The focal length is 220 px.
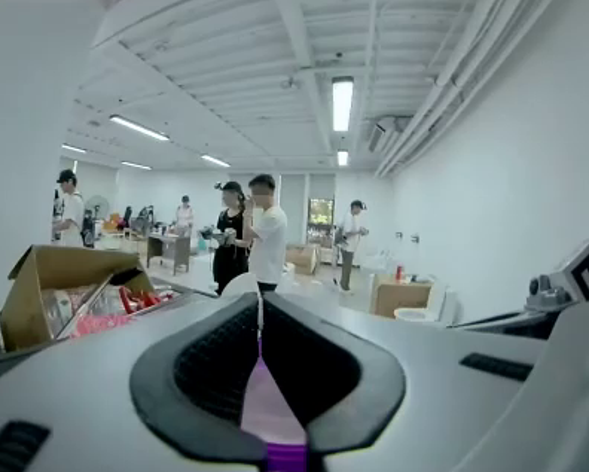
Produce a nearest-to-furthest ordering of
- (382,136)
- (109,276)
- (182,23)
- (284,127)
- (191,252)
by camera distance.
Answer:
(109,276), (182,23), (382,136), (284,127), (191,252)

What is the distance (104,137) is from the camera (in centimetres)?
289.0

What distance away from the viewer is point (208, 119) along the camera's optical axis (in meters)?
3.10

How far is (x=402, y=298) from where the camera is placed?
2.68 meters

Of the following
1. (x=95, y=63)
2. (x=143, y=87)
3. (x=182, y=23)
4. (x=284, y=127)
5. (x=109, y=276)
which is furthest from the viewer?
(x=284, y=127)

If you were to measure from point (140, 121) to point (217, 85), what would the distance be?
6.393ft

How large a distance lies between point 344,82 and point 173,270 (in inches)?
163.29

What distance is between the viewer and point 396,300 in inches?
106.21

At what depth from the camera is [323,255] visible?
533.2 cm

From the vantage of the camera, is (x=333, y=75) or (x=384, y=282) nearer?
(x=333, y=75)

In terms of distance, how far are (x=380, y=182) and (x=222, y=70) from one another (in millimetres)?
3873

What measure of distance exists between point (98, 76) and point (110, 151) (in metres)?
1.95

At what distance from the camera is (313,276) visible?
16.245 ft

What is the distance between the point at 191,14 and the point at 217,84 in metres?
1.12

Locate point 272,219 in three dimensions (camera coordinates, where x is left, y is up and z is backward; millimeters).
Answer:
(181, 135, -1907)

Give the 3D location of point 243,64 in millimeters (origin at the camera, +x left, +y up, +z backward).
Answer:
(482, 1745, -1828)

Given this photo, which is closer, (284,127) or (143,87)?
(143,87)

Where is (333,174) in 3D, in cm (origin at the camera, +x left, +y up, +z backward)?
(-87.8, 129.2, -476.9)

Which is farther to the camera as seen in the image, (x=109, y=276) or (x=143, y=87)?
(x=143, y=87)

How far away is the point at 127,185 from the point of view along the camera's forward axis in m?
3.75

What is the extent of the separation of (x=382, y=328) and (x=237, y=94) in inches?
122.30

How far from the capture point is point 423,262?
133.93 inches

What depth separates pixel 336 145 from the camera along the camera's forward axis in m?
4.04
